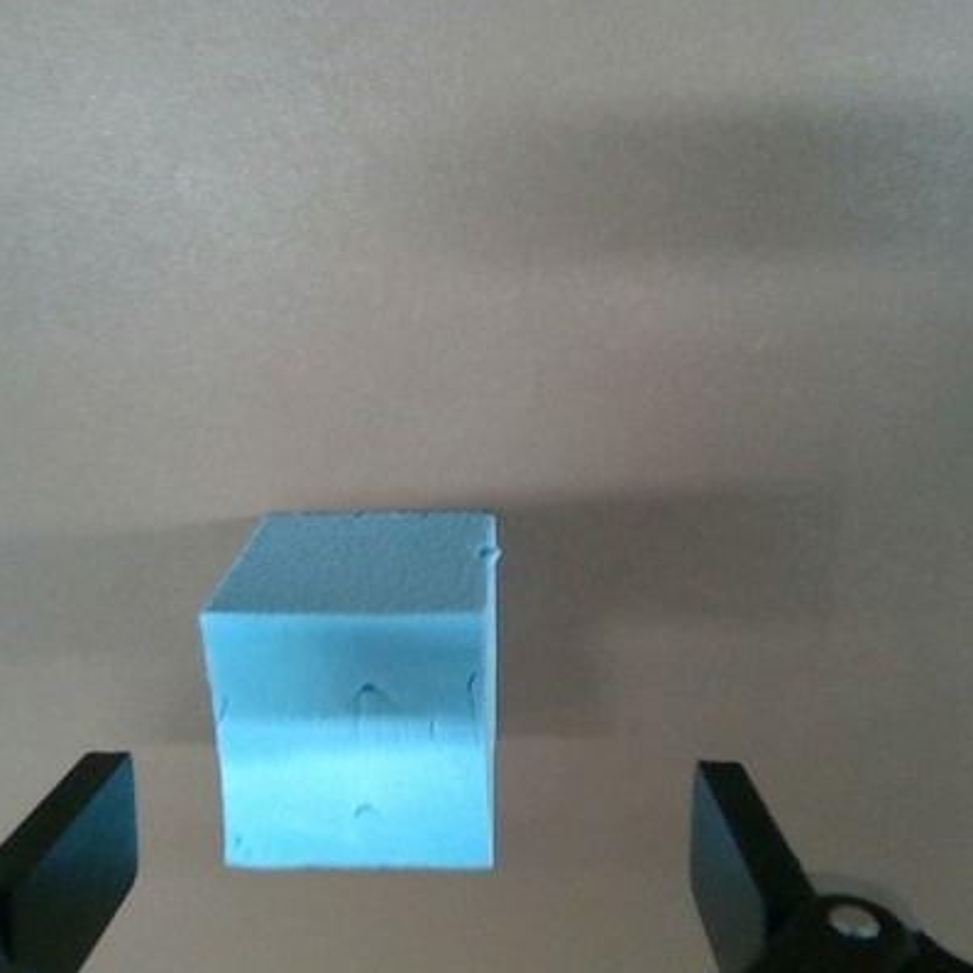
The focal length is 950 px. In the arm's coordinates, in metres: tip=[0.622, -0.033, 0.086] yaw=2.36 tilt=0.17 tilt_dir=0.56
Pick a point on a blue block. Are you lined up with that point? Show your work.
Blue block: at (355, 690)
Where the gripper would land: (428, 729)
Offset right in the picture: about -0.014 m
Offset up in the picture: about 0.009 m
Picture right, in the arm's axes = (cos(yaw), sin(yaw)) = (cos(2.36), sin(2.36)) = (-0.710, 0.704)
Picture up, in the arm's axes = (-sin(yaw), cos(yaw)) = (-0.704, -0.710)
Move = offset right * picture right + offset up * picture up = -0.014 * (-0.710, 0.704) + 0.009 * (-0.704, -0.710) = (0.004, -0.016) m
Goal = tip + move = (0.622, -0.033) + (0.004, -0.016) = (0.626, -0.049) m
Length of the move = sqrt(0.004^2 + (-0.016)^2) = 0.016 m
Lined up (within 0.02 m)? 0.016 < 0.02, so yes
